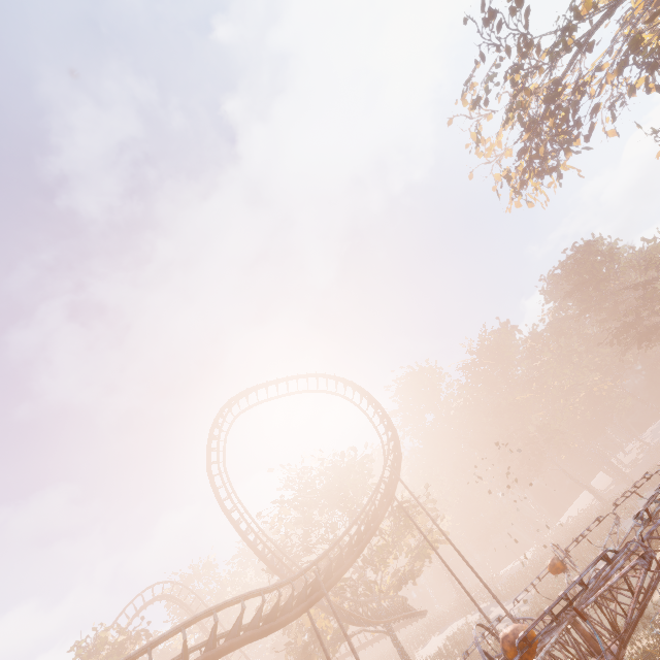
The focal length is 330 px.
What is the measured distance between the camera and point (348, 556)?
17.7m

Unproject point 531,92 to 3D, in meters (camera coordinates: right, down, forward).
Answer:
(13.67, -16.12, 22.38)

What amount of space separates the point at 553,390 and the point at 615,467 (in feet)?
50.1

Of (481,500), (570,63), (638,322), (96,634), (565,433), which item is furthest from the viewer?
(481,500)

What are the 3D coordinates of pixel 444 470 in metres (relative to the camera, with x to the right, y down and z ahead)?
(21.56, 26.39, 61.88)

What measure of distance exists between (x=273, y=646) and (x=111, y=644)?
34.8m

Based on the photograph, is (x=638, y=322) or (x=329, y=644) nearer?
(x=329, y=644)

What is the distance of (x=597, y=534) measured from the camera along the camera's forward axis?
3994 centimetres

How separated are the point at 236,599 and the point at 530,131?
3428cm

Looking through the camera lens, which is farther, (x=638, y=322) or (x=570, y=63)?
(x=638, y=322)

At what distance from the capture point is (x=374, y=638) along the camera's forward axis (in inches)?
1505

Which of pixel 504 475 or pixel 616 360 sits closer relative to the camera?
pixel 504 475

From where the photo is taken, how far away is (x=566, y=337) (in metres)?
71.9

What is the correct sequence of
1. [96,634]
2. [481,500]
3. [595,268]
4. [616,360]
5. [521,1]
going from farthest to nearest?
[616,360] → [481,500] → [595,268] → [96,634] → [521,1]

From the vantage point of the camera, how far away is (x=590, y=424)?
7944cm

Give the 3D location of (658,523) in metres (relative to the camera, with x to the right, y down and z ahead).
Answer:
(6.28, 3.69, 6.30)

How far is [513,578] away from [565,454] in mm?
45326

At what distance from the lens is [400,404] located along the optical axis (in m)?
75.6

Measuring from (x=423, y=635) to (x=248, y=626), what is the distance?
47855 mm

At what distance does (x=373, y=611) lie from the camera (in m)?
25.3

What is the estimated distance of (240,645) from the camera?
12133mm

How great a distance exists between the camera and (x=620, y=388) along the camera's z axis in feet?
244

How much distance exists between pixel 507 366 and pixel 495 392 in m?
5.81
